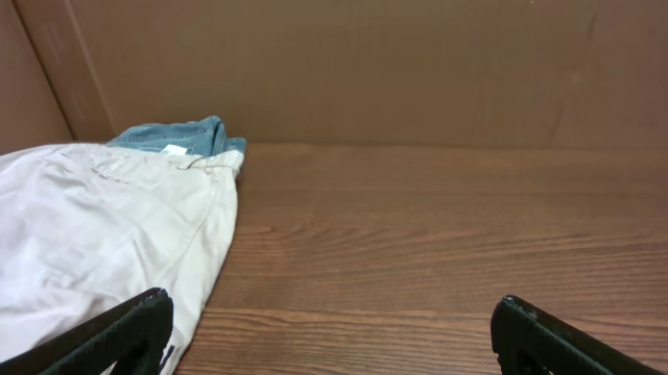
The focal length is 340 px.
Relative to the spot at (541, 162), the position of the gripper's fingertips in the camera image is lower.
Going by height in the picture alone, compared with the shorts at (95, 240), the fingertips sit lower.
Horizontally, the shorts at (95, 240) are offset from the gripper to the left.
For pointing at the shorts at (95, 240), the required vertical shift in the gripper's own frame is down.
